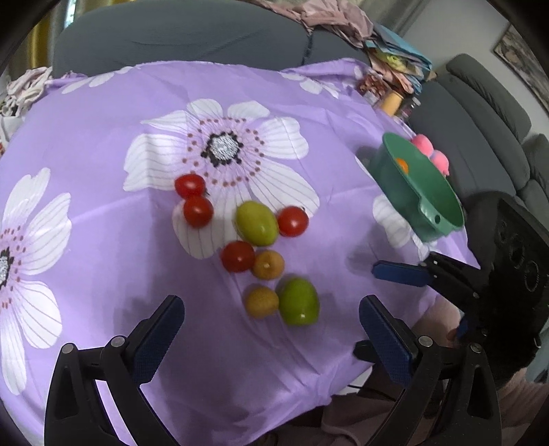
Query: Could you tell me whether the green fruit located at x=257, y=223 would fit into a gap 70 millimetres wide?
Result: yes
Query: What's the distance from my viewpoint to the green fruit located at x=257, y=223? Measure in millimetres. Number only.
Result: 178
